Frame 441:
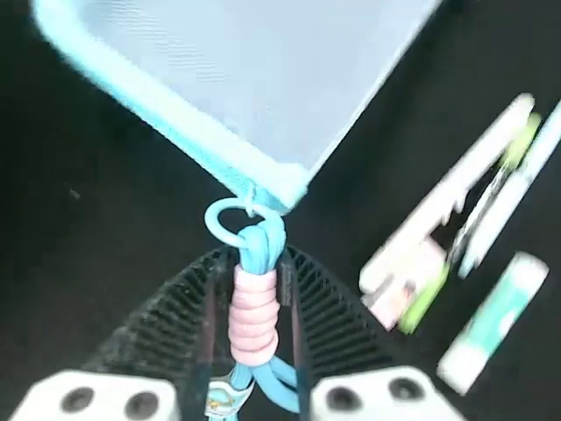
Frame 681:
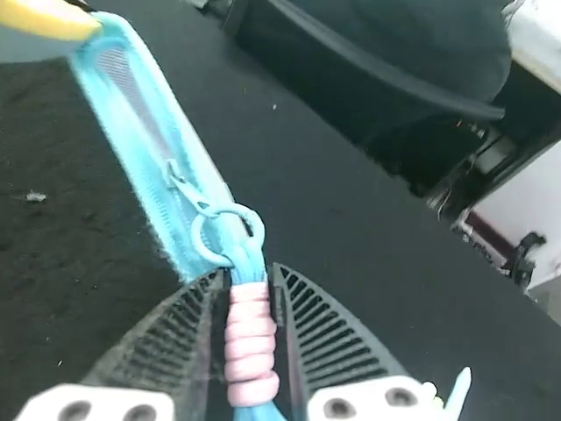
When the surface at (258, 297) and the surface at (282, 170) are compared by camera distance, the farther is the surface at (282, 170).
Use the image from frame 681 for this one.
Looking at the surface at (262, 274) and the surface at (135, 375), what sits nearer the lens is the surface at (135, 375).
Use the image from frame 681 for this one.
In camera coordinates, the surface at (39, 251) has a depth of 11 in.
